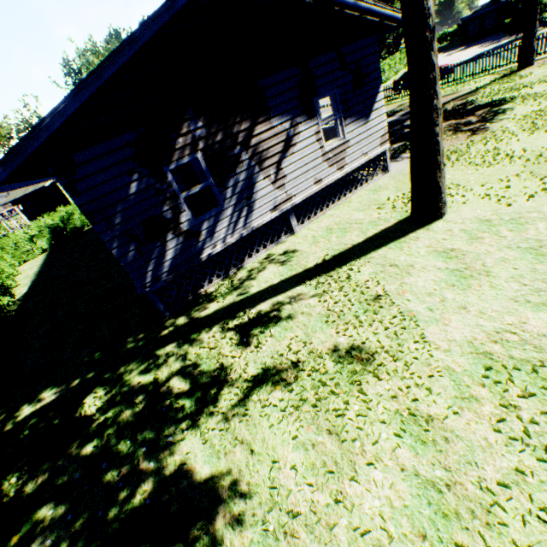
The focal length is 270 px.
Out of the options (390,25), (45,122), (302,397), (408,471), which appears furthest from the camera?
(390,25)

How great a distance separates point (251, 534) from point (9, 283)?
18232 millimetres

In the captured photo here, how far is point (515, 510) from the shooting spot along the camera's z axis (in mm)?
2738

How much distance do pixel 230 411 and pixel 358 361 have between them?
2374mm

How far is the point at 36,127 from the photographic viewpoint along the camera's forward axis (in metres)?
4.91

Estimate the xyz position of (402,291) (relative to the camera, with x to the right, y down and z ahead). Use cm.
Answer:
(264, 38, 562)

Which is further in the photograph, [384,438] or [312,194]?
[312,194]

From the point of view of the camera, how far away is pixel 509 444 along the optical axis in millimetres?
3158

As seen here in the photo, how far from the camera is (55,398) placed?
668 centimetres

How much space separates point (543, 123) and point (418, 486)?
42.6 feet

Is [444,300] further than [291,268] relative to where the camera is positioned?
No

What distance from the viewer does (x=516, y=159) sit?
8406 millimetres

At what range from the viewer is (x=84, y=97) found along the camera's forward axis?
519cm

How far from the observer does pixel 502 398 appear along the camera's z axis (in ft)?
11.6

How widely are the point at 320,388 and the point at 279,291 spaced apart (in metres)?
3.03

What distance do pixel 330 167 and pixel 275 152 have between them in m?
2.26

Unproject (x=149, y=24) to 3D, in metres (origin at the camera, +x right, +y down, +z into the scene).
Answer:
(-2.41, -4.86, 5.34)

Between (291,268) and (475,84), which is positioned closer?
(291,268)

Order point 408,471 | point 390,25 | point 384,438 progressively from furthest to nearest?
point 390,25, point 384,438, point 408,471

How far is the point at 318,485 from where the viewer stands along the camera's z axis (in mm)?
3469

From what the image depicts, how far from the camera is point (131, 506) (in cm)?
404

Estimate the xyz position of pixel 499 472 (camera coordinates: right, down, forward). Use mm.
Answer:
(2480, 2180, 3000)

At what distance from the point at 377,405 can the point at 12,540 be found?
5.99 meters
